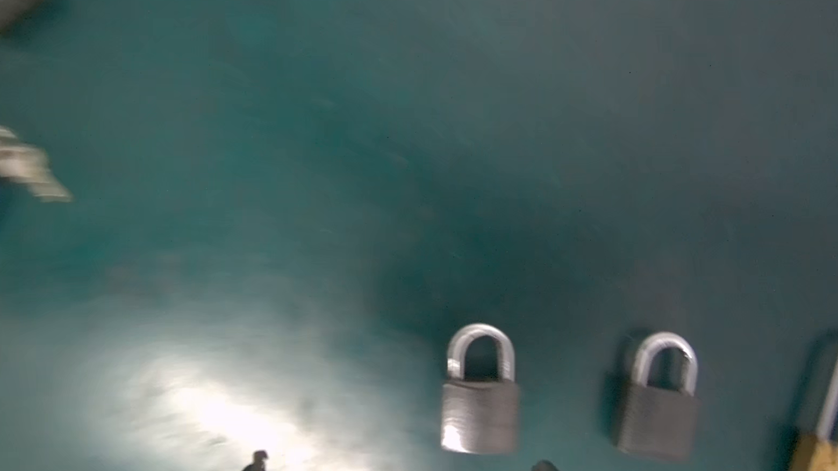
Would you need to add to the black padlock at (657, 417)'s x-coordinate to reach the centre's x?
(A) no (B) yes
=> (A) no
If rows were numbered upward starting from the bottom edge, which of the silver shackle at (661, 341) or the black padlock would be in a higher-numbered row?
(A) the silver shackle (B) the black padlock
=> (A) the silver shackle
